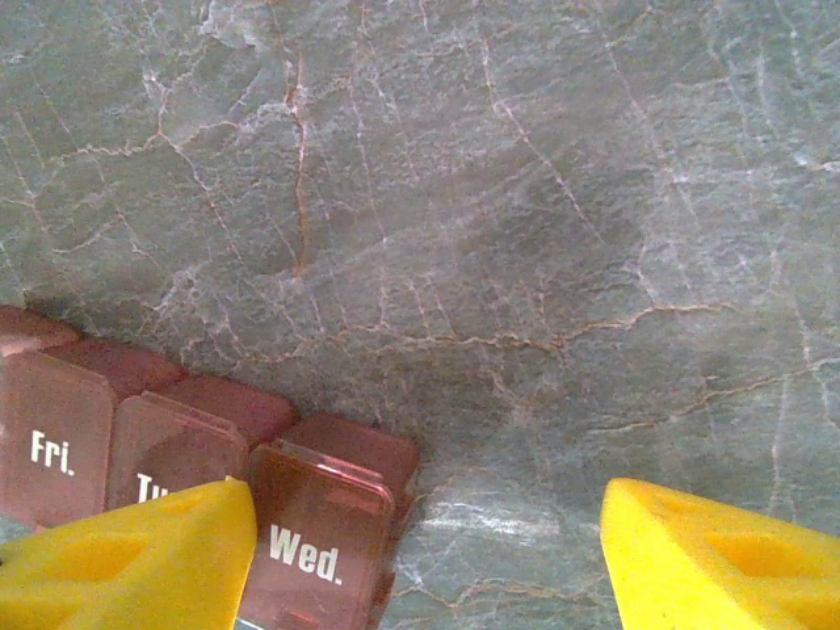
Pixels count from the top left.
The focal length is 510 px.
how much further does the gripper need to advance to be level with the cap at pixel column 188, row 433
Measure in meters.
0.006 m along the approach axis.
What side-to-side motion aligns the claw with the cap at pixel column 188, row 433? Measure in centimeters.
Roughly 4.4 cm to the left.
